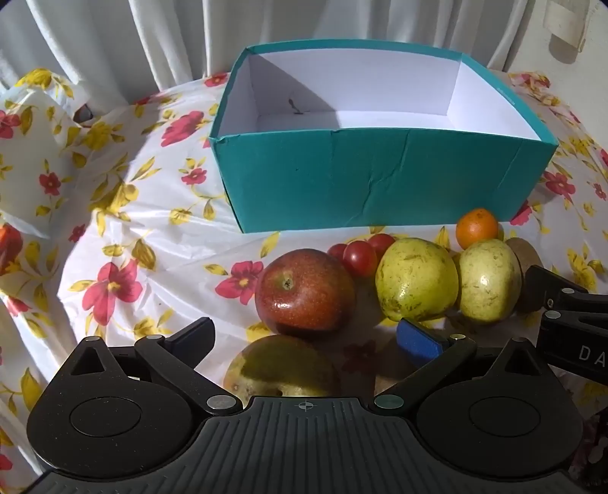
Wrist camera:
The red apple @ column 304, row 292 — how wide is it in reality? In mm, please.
That'd be about 64 mm.
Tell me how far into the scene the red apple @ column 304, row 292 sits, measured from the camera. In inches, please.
The depth is 6.5 in.
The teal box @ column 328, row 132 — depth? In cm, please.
It's about 15.9 cm away.
